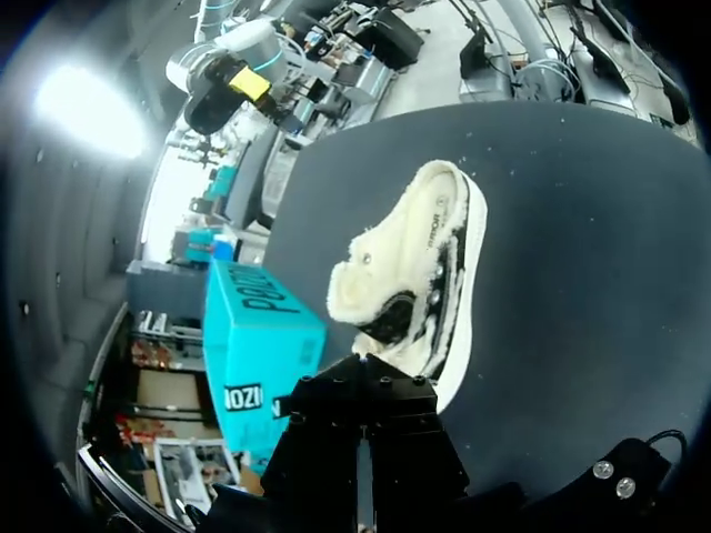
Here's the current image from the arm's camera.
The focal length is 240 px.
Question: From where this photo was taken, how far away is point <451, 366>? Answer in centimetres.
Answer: 18.4

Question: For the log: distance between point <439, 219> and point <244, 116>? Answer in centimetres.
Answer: 479.3

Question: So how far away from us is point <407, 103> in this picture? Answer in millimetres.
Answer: 1383

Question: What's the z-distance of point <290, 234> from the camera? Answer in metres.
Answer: 0.546

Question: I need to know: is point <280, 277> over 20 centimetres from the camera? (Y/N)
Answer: Y

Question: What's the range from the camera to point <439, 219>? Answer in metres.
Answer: 0.221

